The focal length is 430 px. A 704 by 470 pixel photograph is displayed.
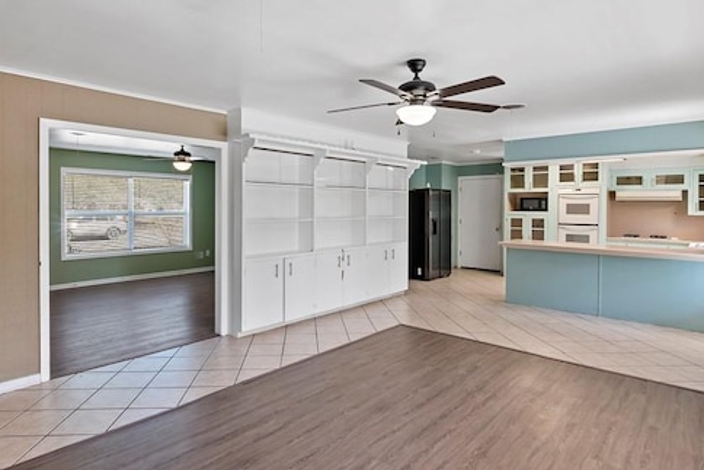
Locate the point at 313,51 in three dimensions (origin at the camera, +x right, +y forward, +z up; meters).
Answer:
(-0.27, 2.82, 1.25)

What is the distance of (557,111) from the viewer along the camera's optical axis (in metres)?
4.69

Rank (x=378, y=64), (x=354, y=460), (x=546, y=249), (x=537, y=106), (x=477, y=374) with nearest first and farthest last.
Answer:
(x=354, y=460) < (x=378, y=64) < (x=477, y=374) < (x=537, y=106) < (x=546, y=249)

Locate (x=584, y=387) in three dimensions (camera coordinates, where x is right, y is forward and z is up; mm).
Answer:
(1787, 3515, -1174)

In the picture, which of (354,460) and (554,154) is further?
(554,154)

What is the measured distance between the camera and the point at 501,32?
2566 millimetres

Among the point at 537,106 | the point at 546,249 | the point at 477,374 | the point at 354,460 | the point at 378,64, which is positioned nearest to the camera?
the point at 354,460

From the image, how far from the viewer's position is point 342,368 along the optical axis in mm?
3818

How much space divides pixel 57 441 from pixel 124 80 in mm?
2684

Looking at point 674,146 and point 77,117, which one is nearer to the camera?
point 77,117

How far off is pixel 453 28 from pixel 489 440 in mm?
2473

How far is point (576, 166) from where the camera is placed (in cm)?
624

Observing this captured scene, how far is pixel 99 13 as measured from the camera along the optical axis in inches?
86.1

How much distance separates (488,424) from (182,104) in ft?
12.6

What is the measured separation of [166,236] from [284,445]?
6820mm

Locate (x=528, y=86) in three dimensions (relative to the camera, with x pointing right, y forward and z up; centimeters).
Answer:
(152, 371, 129)

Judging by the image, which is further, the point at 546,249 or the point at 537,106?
the point at 546,249

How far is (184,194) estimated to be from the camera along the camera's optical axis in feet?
28.3

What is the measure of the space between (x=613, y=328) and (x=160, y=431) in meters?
4.95

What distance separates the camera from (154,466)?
2.35m

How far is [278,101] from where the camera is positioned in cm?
414

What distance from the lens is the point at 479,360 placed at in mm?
4090

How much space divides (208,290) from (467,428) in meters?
5.24
